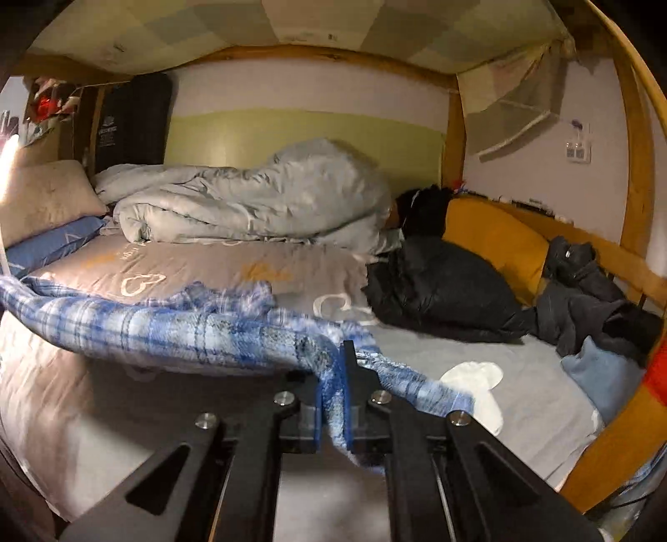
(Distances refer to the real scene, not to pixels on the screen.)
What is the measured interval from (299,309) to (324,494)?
0.33 metres

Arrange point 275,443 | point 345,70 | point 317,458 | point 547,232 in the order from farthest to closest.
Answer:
1. point 345,70
2. point 547,232
3. point 317,458
4. point 275,443

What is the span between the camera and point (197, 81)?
848 millimetres

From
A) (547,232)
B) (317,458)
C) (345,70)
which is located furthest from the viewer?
(345,70)

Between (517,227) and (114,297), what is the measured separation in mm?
1036

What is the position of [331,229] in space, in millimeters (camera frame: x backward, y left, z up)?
(-813, 1, 168)

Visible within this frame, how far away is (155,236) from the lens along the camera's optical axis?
742 millimetres

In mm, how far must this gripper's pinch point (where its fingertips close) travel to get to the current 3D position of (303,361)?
31

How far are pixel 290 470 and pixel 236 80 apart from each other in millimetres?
1409

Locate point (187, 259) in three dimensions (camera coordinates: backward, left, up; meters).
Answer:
(-0.654, 0.418, 0.063)

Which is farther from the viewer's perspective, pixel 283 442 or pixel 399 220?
pixel 399 220

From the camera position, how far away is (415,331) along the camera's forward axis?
0.41 m

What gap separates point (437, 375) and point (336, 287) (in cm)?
31.1

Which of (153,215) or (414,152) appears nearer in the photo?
(153,215)

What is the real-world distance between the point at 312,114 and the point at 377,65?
0.44m

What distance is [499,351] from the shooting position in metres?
0.35

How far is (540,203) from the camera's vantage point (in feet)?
1.96

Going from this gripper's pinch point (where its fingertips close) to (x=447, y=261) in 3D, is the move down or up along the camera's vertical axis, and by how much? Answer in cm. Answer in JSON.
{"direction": "up", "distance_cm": 7.2}

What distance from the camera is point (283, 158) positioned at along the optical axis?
101.4 cm

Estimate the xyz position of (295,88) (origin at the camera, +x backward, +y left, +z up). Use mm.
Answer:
(-942, 169, 910)

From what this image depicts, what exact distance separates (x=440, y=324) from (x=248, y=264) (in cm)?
49.2

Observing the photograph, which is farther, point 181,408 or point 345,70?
point 345,70

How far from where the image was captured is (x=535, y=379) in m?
0.28

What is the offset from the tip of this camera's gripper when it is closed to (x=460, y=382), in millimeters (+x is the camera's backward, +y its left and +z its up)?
(-166, -174, -100)

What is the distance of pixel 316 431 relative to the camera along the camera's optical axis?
6.4 cm

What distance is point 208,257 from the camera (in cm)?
67.5

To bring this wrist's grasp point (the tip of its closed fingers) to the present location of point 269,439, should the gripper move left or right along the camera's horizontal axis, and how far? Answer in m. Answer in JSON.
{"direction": "left", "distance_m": 0.018}
